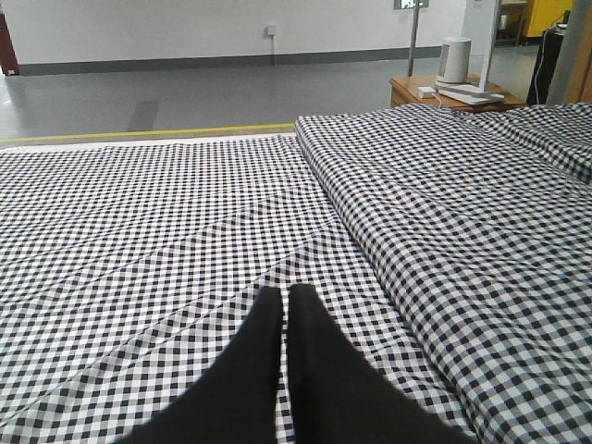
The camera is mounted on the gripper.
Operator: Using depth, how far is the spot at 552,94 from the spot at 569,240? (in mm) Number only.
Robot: 1553
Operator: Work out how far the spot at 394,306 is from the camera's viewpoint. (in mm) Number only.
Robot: 766
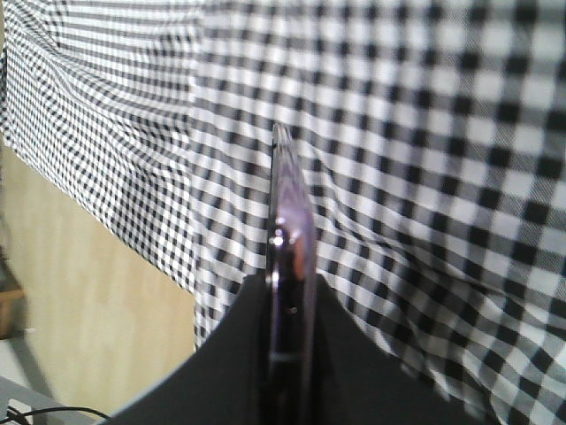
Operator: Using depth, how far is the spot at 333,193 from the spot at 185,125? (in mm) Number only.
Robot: 302
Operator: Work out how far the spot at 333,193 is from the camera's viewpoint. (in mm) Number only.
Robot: 314
